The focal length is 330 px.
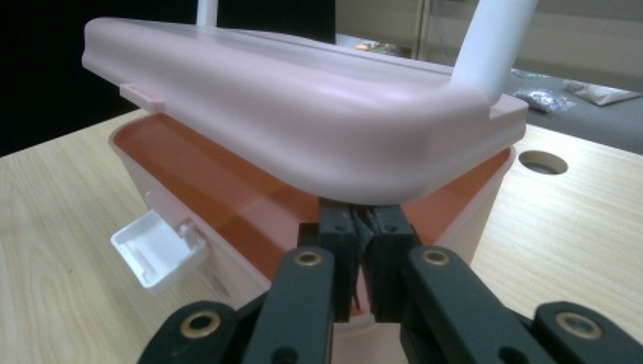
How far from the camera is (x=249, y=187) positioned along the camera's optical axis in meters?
0.327

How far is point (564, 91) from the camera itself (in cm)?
189.2

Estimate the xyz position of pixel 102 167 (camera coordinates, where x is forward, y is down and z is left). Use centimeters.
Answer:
(42.7, -1.8, 28.5)

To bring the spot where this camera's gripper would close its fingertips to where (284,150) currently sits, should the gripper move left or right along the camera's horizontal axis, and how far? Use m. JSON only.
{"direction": "left", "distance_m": 0.019}

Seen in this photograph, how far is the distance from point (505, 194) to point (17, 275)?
0.470 metres

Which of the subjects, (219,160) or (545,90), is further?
(545,90)

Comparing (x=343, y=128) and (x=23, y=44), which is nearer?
(x=343, y=128)

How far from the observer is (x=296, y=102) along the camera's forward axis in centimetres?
8.6

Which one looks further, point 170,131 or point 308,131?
point 170,131

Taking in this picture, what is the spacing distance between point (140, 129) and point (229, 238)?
0.386ft

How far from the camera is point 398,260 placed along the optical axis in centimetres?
7.5

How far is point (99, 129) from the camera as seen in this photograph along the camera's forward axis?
51.4cm

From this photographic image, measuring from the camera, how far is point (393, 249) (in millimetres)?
74

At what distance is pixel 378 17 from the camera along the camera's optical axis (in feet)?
5.843

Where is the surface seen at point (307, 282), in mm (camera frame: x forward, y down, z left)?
(62, 19, 3)

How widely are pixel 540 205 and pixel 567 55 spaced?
4.318ft

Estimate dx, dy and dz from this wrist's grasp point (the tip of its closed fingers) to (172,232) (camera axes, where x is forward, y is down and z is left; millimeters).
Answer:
(54, 19, 84)

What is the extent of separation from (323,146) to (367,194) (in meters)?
0.017

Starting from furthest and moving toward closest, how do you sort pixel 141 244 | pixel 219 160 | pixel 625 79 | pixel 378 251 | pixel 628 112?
pixel 628 112 → pixel 625 79 → pixel 219 160 → pixel 141 244 → pixel 378 251

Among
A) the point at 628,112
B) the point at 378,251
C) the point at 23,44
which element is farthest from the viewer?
the point at 628,112

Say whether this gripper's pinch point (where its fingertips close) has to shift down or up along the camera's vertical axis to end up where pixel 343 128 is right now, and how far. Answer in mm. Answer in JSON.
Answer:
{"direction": "up", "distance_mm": 19}

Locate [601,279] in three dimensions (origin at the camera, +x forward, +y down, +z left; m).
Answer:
(0.255, 0.077, -0.219)

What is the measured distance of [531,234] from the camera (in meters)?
0.295

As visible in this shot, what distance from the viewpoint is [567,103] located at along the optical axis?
1796mm

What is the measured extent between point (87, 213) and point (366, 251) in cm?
38.3

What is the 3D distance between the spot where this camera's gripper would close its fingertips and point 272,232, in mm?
203

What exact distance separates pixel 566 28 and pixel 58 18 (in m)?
1.642
